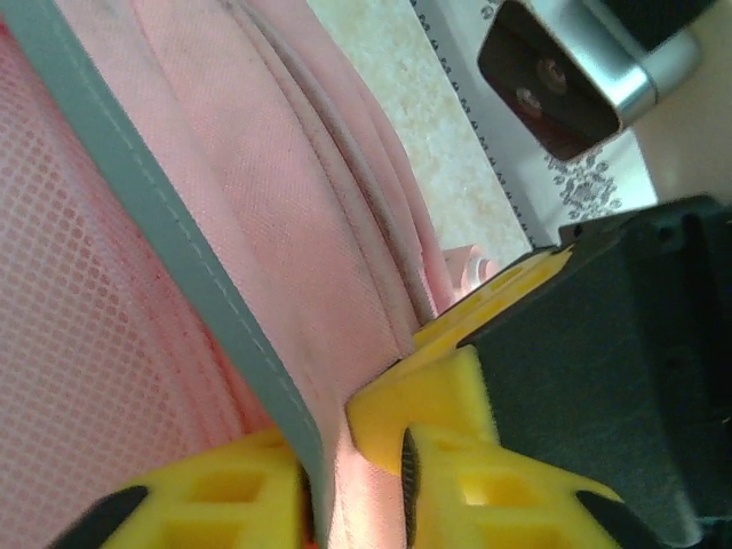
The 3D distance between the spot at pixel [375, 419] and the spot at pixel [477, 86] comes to 58.8 centimeters.
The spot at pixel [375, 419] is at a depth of 10.5 centimeters.
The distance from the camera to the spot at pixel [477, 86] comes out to 59.4 centimeters.
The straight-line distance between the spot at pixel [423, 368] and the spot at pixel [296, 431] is 3.2 centimeters.
